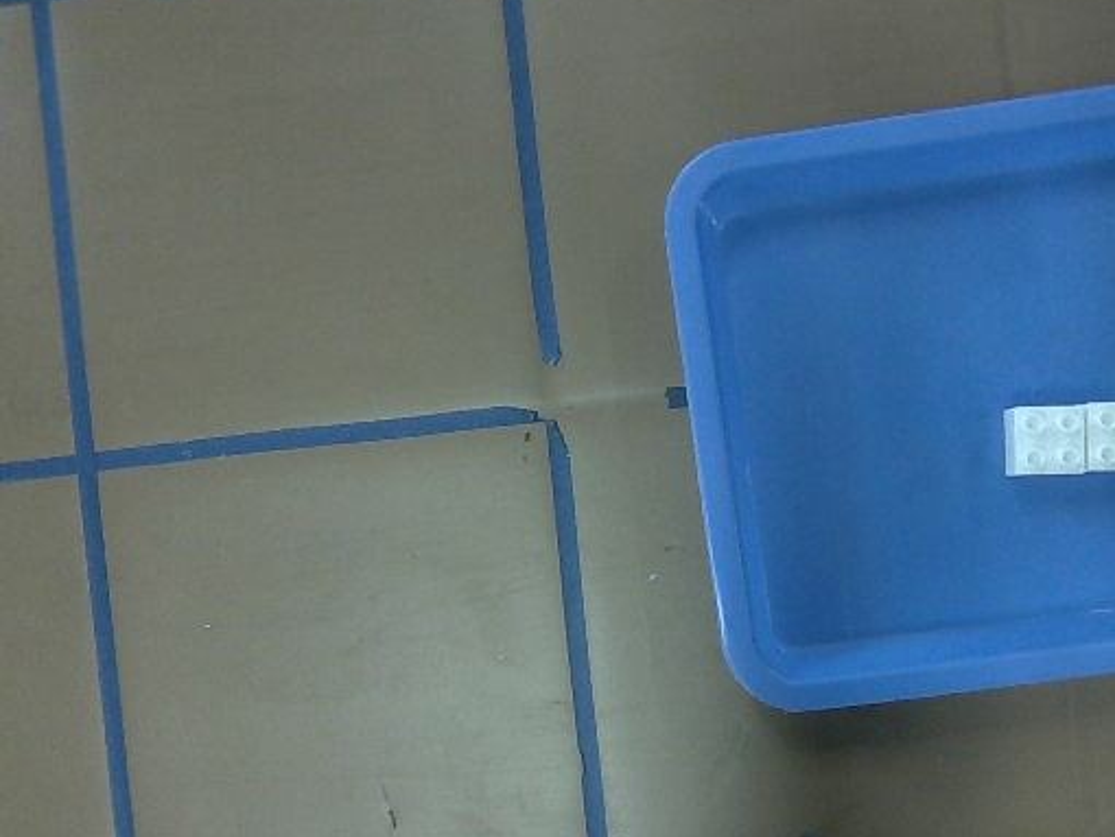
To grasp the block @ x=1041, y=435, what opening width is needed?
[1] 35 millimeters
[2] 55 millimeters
1
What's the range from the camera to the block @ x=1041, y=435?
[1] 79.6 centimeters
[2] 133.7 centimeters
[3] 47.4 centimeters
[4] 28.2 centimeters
3
